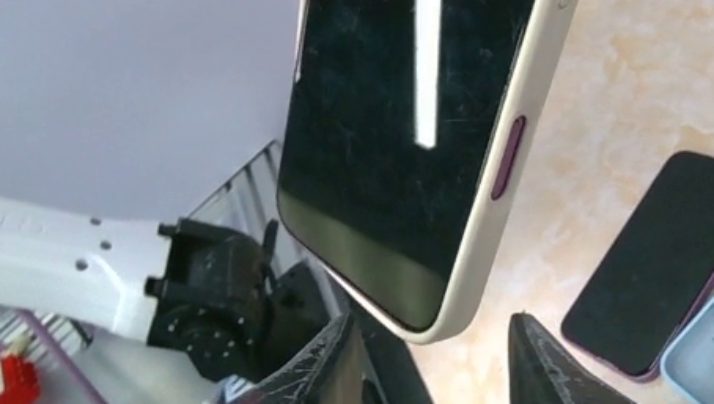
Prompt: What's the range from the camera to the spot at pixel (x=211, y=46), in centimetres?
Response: 71.2

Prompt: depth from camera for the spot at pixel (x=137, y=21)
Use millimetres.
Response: 681

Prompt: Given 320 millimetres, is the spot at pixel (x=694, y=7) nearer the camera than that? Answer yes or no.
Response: No

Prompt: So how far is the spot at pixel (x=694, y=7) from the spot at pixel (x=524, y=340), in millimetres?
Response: 466

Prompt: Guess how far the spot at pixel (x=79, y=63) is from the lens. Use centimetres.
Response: 68.8

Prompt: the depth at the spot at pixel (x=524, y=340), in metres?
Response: 0.122

